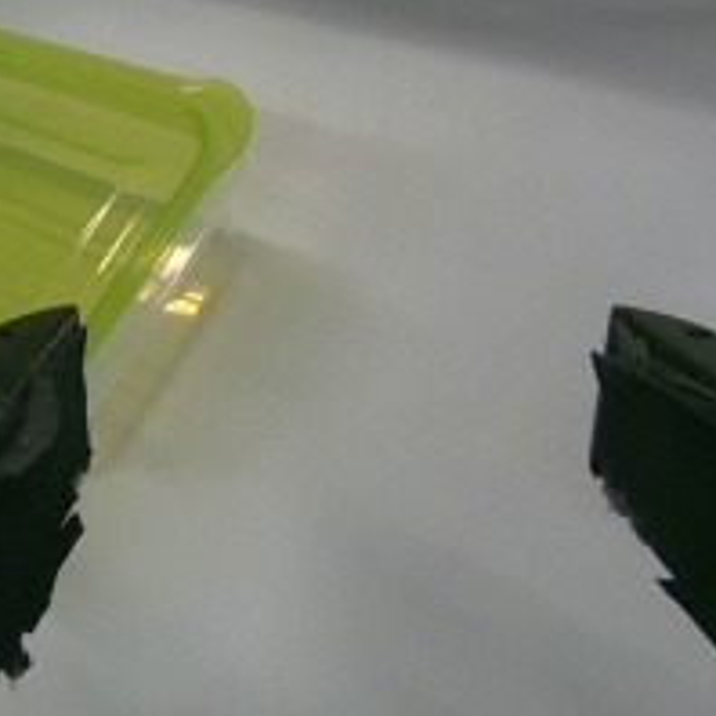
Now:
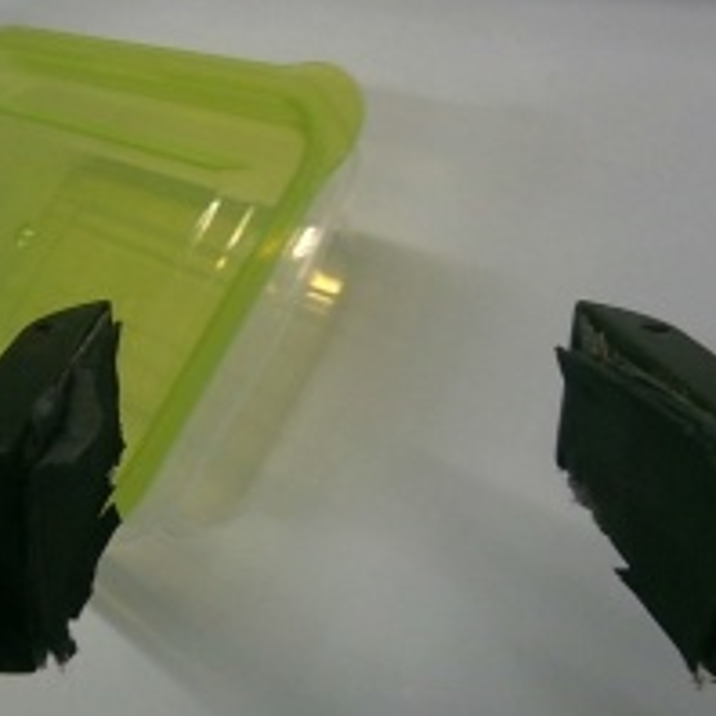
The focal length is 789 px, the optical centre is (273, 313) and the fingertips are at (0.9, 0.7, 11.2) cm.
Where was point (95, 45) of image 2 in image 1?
[13, 40]
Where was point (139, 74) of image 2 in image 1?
[53, 71]
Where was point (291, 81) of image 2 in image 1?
[192, 92]
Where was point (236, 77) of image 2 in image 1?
[142, 83]
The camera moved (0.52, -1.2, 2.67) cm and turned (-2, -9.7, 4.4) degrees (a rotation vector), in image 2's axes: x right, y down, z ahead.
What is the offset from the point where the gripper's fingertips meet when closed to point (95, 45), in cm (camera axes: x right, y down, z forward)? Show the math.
Same point in image 1: (13, 40)
Lens distortion: small
Corrected for the turn = (13, 40) rotated by (2, 9.7, -4.4) degrees = (132, 36)
Shift in x = 132 - 95 = 37 px
Pixels from centre = 132 - 273 = -141 px
Depth = (focal length * move right - pixels from centre * move ahead) / shift = (789 * 0.52 - (-141) * 2.67) / 37 = (410.28 - (-376.47)) / 37 = 786.75 / 37 = 21.3 cm
Right of the camera = (x - centre x) * depth / focal length = (95 - 273) * 21.3 / 789 = -4.8 cm
Down from the camera = (y - centre y) * depth / focal length = (45 - 313) * 21.3 / 789 = -7.2 cm
Offset = (right, down, depth) - fingertips = (-4.8, -7.2, 21.3) - (0.9, 0.7, 11.2) = (-5.7, -7.9, 10.1) cm
Would the fingertips close on that exact spot? no
